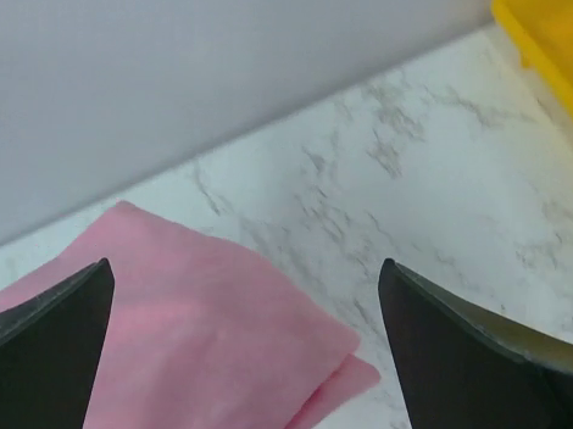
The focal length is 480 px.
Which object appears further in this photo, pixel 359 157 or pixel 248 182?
pixel 248 182

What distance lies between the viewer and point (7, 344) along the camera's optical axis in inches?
3.28

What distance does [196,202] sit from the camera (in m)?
0.640

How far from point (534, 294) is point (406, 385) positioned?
1.177 ft

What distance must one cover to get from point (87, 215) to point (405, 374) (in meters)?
0.695

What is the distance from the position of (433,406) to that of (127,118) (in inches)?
21.62

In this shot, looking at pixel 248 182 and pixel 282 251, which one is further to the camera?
pixel 248 182

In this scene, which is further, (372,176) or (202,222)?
(202,222)

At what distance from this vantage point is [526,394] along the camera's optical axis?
75 mm

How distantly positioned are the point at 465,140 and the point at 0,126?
0.534 m

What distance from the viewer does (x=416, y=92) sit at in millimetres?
554

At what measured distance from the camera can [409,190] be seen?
517 millimetres

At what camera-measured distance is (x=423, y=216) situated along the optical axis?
19.74 inches

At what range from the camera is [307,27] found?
50.6 centimetres

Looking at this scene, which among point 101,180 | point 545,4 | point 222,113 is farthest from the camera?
point 101,180

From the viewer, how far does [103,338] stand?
5.40 inches

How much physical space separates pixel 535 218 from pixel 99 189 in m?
0.576

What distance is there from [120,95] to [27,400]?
1.665ft

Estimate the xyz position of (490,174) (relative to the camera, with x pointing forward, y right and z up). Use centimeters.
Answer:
(48.6, 20.2, 3.9)

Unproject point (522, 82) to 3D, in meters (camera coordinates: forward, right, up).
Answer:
(0.504, 0.241, 0.136)

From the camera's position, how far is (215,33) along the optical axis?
49.1cm

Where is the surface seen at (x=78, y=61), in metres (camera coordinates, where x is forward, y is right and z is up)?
(0.487, -0.221, 0.163)

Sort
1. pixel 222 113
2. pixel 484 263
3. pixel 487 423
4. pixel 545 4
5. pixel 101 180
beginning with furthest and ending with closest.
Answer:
pixel 101 180, pixel 222 113, pixel 545 4, pixel 484 263, pixel 487 423
